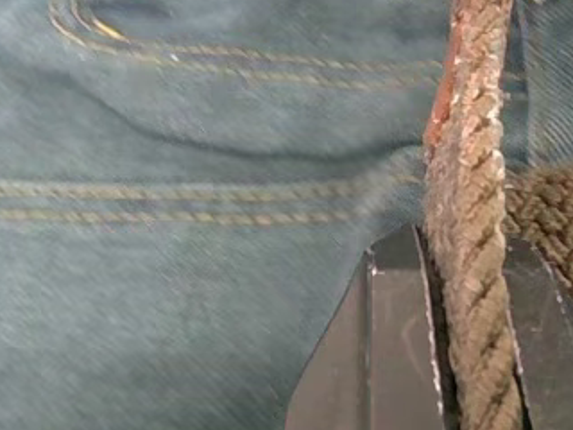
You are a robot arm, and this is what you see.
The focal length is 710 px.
Compared with the dark brown braided belt at pixel (x=478, y=133), is the spot at pixel (x=210, y=18) closer to the camera? Reply YES or NO. Answer: NO
Compared with the spot at pixel (x=507, y=330), is the spot at pixel (x=373, y=167) closer to the camera? Reply YES or NO. Answer: NO
Compared with the spot at pixel (x=471, y=135), is the spot at pixel (x=43, y=233) closer to the camera? Reply YES or NO. Answer: NO
How far does the spot at pixel (x=332, y=224) lie from the point of view of this shot? Answer: ~15.4cm
depth of the spot at pixel (x=135, y=174) Answer: ~17.3cm
what's the real distance the spot at pixel (x=210, y=18) to the dark brown braided belt at pixel (x=478, y=133) Answer: ~12.9cm
